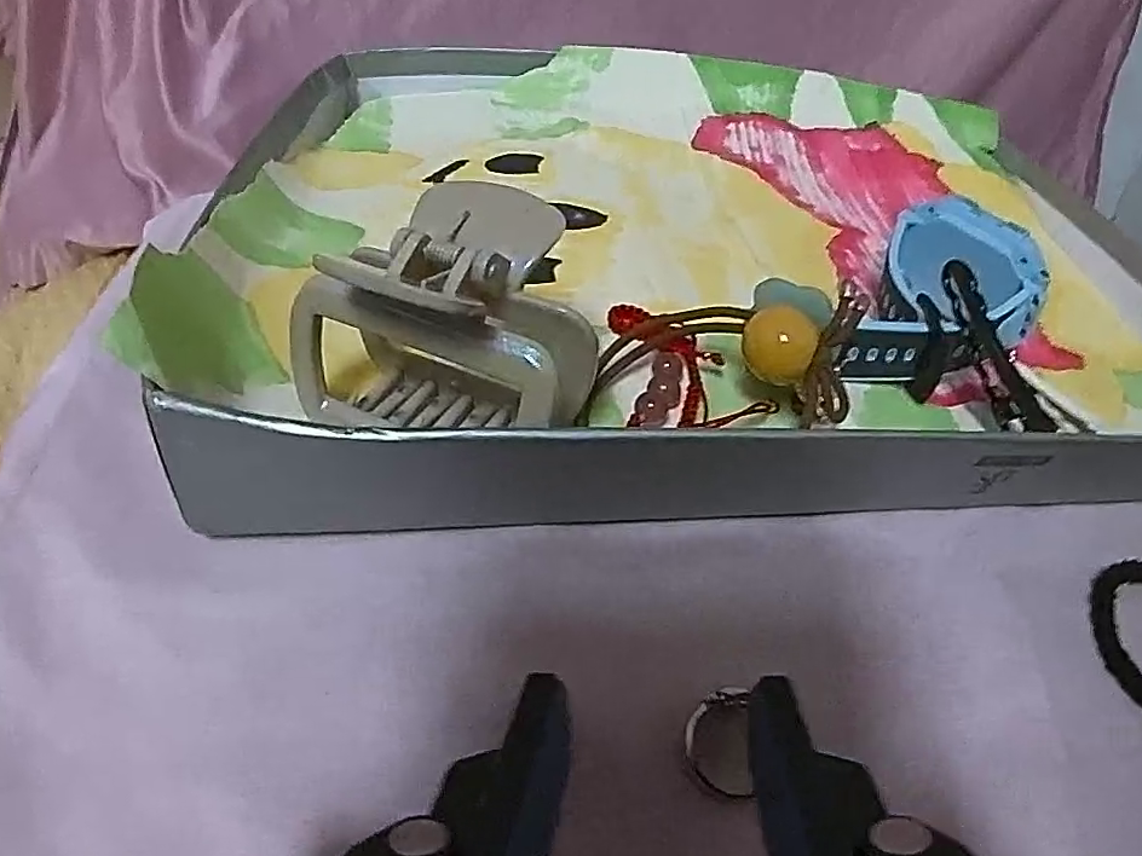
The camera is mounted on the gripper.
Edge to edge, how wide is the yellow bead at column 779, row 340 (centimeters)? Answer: approx. 1.7 centimeters
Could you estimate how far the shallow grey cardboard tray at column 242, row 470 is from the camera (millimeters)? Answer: approx. 121 millimeters
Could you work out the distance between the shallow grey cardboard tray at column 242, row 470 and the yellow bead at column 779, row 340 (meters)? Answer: approx. 0.115 meters
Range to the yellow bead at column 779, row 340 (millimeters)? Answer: approx. 162 millimeters
